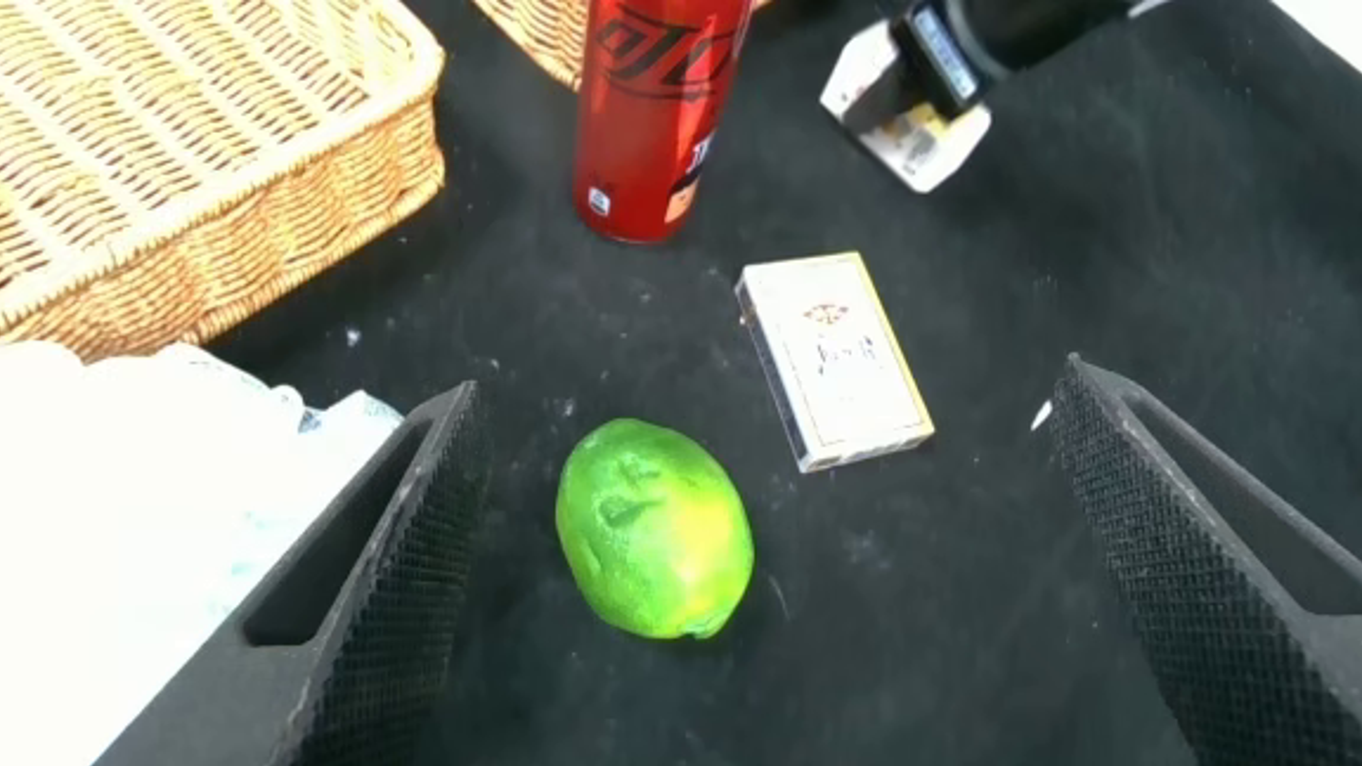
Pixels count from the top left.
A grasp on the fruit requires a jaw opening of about 6.7 cm.
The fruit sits 24.6 cm from the camera.
